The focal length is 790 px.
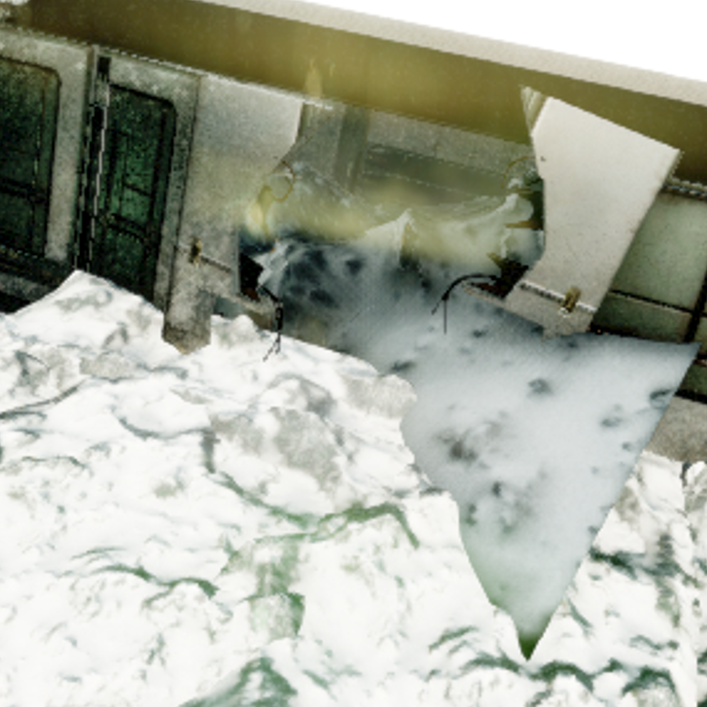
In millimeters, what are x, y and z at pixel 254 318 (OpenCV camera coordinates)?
(-1109, -422, 8971)

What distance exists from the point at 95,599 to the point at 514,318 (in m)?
4.59

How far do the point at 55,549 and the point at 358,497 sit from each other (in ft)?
7.17

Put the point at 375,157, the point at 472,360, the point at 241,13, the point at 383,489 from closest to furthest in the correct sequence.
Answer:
the point at 383,489 < the point at 472,360 < the point at 241,13 < the point at 375,157

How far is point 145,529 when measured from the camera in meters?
5.54

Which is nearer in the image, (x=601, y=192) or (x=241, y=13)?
(x=601, y=192)

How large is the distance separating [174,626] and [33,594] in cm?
89

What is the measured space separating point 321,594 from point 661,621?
2.35 m

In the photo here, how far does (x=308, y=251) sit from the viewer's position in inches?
365

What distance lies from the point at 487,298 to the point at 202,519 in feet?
10.7

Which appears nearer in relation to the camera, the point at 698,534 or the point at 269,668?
the point at 269,668

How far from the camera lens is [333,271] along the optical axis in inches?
361

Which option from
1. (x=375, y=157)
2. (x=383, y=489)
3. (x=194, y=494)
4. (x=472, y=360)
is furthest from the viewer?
(x=375, y=157)

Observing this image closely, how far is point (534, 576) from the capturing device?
218 inches

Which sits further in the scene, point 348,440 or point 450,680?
point 348,440

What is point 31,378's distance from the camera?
6937 mm

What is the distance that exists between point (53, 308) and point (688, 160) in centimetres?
624

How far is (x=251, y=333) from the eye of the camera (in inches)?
319

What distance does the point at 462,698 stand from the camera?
184 inches

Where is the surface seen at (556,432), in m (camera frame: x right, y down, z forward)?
(1.67, 0.63, 6.54)

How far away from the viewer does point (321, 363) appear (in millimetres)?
7905

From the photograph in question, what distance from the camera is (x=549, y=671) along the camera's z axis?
4953 millimetres

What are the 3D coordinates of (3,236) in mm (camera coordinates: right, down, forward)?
(-4085, -1396, 9285)
